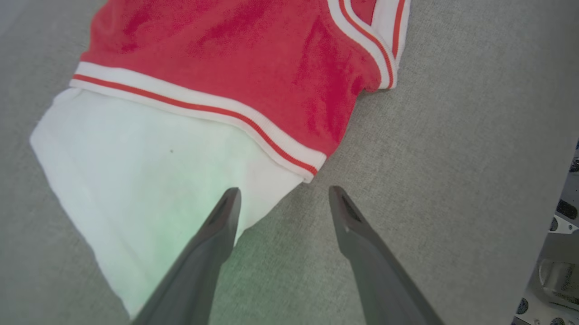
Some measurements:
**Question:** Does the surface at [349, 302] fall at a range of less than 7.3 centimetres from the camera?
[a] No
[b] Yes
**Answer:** [a]

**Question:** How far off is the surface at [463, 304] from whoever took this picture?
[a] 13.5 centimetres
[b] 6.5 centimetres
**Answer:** [a]

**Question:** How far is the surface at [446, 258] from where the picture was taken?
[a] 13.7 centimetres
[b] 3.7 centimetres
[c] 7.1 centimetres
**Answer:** [a]

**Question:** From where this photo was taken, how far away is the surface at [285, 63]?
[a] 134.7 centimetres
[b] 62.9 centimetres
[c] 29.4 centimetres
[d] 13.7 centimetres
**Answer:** [d]

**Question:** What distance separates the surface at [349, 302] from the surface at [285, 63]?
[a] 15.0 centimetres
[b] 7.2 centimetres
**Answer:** [a]

